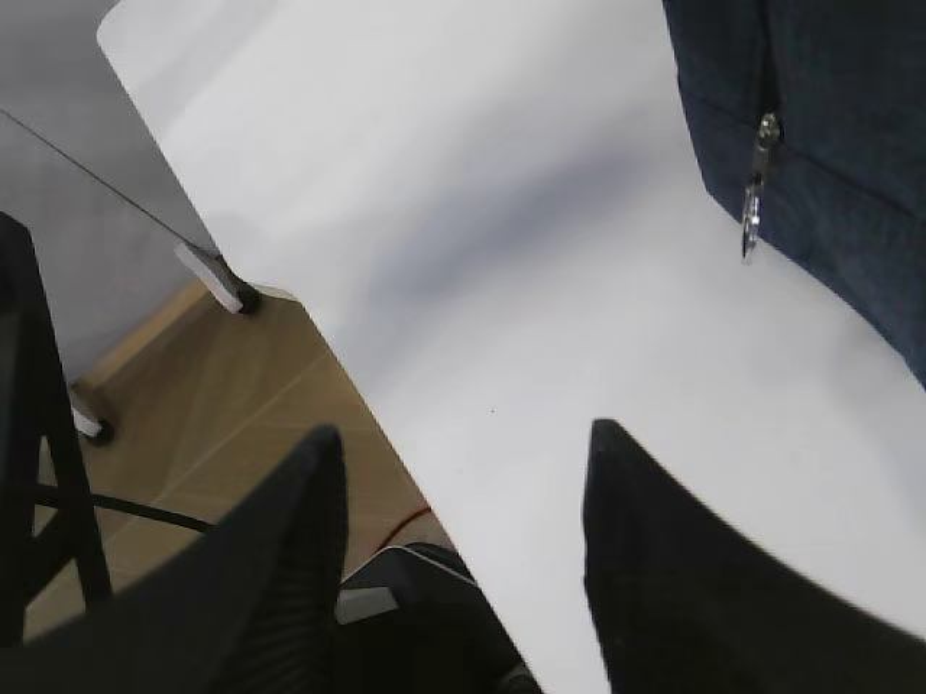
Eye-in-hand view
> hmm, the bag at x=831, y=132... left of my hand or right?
right
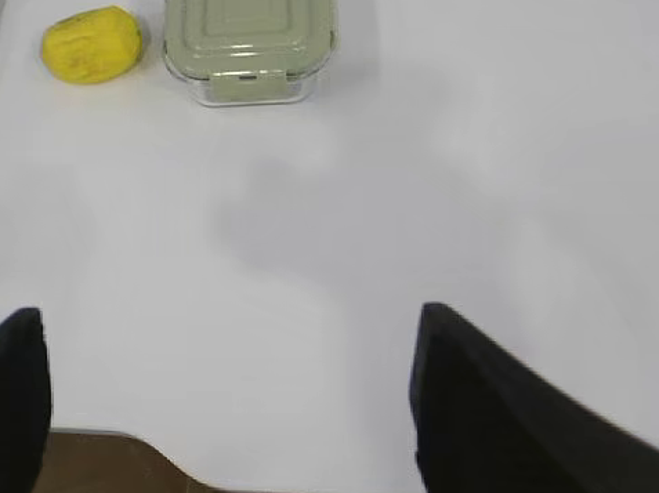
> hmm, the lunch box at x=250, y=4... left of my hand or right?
right
